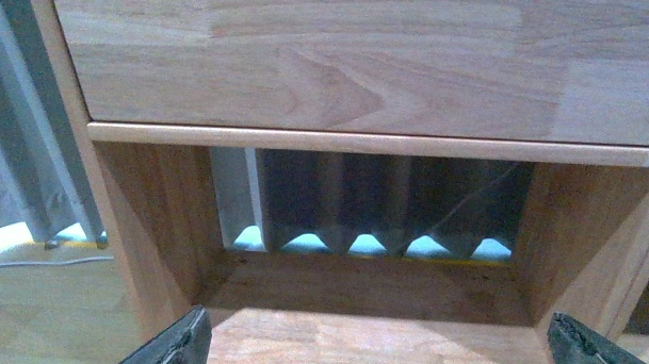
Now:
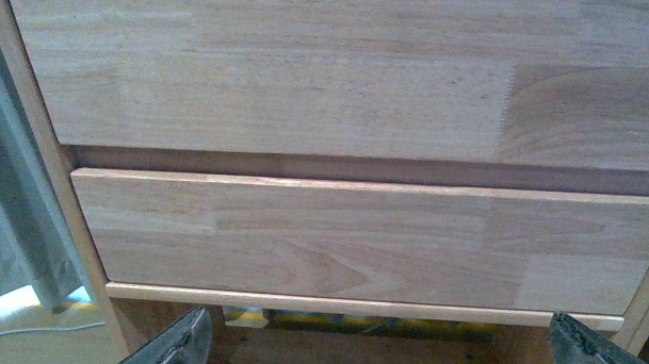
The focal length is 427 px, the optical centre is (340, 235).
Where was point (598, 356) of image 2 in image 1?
on the gripper
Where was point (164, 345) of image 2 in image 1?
on the gripper
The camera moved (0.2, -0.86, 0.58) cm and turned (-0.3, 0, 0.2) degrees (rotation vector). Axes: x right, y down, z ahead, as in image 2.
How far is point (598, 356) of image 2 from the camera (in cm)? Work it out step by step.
In image 1: it moves with the camera, so can't triangulate
Estimated depth ≈ 8.3 cm
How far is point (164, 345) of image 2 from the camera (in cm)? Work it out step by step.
In image 1: it moves with the camera, so can't triangulate
Estimated depth ≈ 8.3 cm
